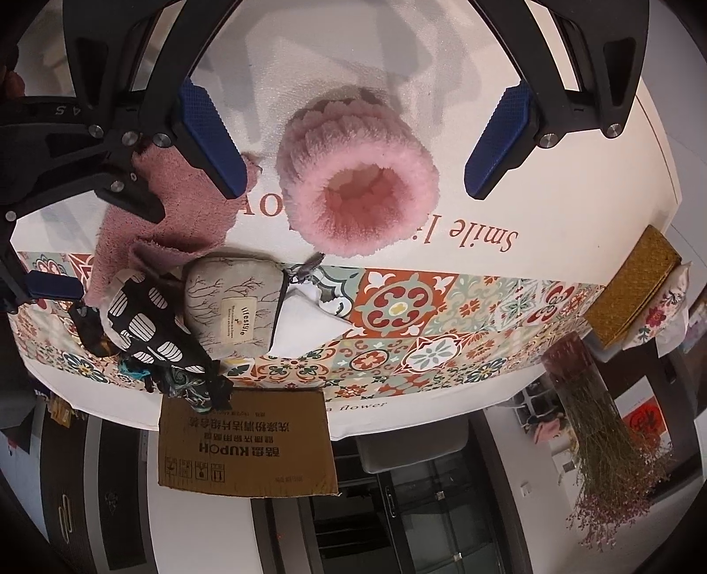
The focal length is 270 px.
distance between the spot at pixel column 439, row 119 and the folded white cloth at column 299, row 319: 19 centimetres
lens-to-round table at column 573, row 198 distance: 20 centimetres
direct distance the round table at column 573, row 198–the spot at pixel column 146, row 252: 37 centimetres
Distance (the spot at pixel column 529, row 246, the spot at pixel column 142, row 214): 32 centimetres
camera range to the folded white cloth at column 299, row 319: 23 centimetres
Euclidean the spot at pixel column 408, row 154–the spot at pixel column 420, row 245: 11 centimetres
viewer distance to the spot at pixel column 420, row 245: 21 centimetres
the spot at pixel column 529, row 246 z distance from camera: 24 centimetres
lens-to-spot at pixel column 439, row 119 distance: 14 centimetres
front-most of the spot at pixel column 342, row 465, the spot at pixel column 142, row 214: The spot at pixel column 142, row 214
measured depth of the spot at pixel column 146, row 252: 14 centimetres
